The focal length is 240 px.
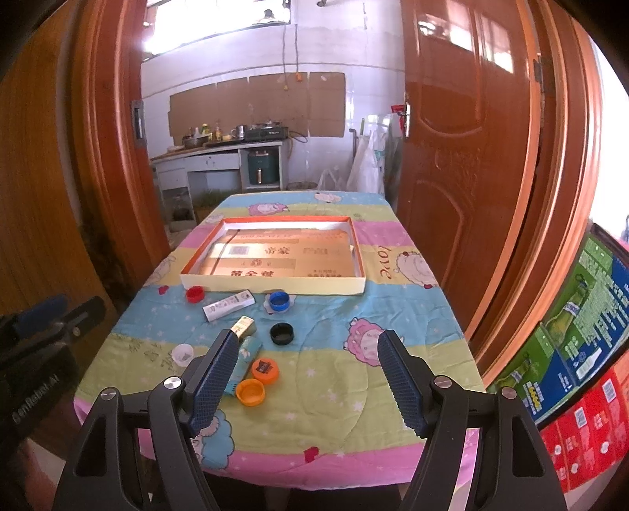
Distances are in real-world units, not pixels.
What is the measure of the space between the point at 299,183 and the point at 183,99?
1560 mm

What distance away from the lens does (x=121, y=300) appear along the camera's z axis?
33.5 centimetres

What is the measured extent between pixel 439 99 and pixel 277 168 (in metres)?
1.418

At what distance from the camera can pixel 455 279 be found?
2.313ft

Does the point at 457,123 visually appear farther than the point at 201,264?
Yes

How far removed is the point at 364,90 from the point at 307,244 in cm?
209.2

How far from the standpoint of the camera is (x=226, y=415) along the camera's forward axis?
0.680 ft

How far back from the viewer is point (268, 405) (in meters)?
0.221

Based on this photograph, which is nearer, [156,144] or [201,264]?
[201,264]

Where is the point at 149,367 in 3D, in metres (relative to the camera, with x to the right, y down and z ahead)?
(-0.206, 0.126, 0.243)

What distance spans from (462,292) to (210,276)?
0.710 meters

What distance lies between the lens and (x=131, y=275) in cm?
36.8

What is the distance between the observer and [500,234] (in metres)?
0.469

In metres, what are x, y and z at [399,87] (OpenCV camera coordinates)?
(0.838, -1.702, 1.688)

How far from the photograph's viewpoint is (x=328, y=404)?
22.2 centimetres

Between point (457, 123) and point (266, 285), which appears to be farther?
point (457, 123)

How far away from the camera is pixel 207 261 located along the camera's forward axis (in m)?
0.439

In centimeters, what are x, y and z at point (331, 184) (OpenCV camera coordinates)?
(14.0, -54.4, 148.5)

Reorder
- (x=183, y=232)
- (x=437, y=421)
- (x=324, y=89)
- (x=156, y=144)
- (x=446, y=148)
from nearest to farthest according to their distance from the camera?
1. (x=437, y=421)
2. (x=446, y=148)
3. (x=183, y=232)
4. (x=324, y=89)
5. (x=156, y=144)

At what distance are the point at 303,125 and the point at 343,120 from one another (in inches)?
14.64

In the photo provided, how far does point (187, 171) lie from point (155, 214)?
1.654 metres

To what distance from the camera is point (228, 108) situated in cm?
185.8

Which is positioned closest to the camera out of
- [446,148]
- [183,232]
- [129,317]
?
[129,317]
